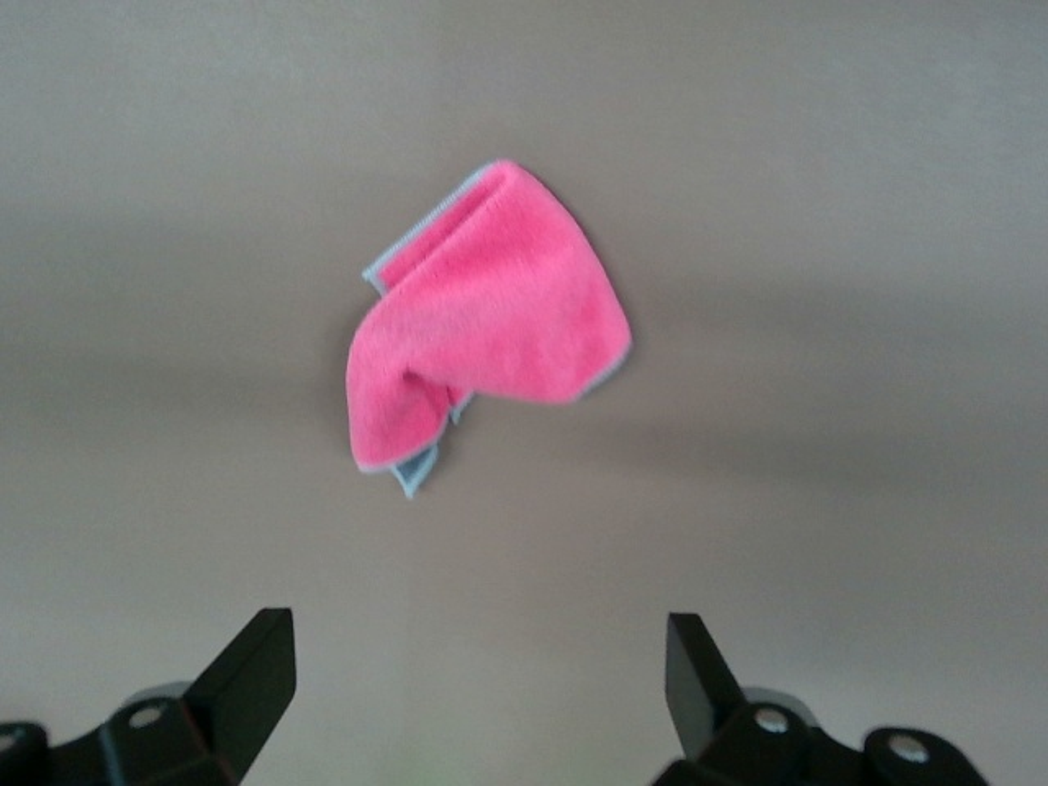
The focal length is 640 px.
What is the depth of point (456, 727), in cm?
53.2
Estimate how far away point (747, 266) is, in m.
0.39
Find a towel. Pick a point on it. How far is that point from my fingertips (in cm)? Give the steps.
Where the fingertips would meet: pixel (486, 626), depth ≈ 16.4 cm
Towel: pixel (500, 303), depth ≈ 36.9 cm
Ahead = object depth − fingertip depth = 36.9 − 16.4 = 20.5 cm
Right of the fingertips ≈ -0.5 cm
Down from the fingertips ≈ -11.3 cm
Distance = √(ahead² + right² + down²) = √(20.5² + (-0.5)² + (-11.3)²) = 23.4 cm
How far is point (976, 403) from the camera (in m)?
0.41
